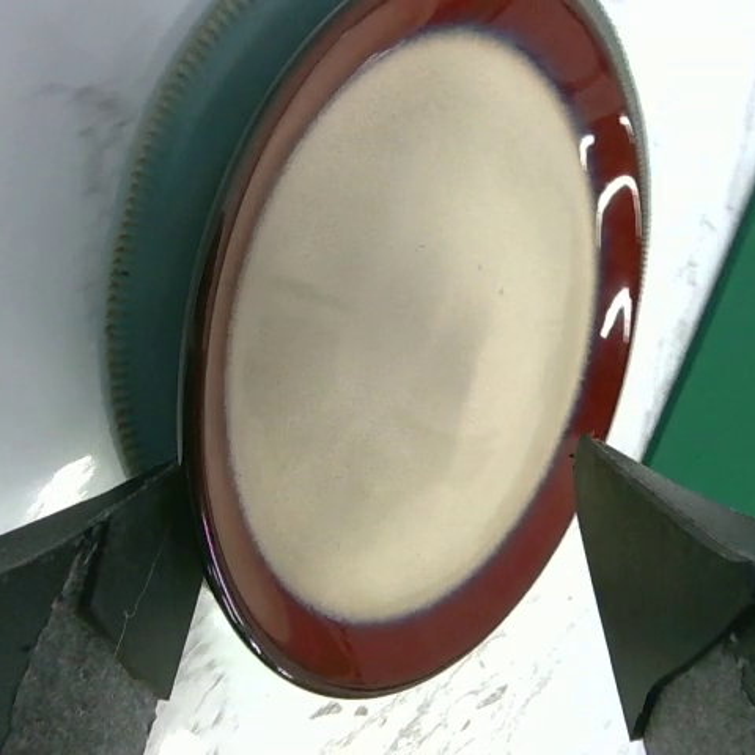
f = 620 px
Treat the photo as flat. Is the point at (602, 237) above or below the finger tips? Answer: The point at (602, 237) appears above the finger tips in the photo.
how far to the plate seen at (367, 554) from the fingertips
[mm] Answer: Around 73 millimetres to the plate seen at (367, 554).
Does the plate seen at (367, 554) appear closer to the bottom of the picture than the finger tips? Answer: Yes.
